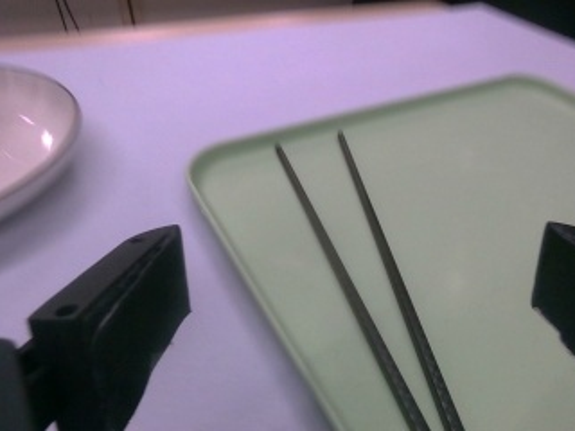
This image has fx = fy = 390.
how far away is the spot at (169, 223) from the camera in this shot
Roughly 22.7 centimeters.
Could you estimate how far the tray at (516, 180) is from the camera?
Roughly 27.1 centimeters.
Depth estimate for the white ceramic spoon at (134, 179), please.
Not in this picture.
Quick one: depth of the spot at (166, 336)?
Roughly 8.5 centimeters.
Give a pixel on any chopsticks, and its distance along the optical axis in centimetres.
(336, 261), 20.7 centimeters
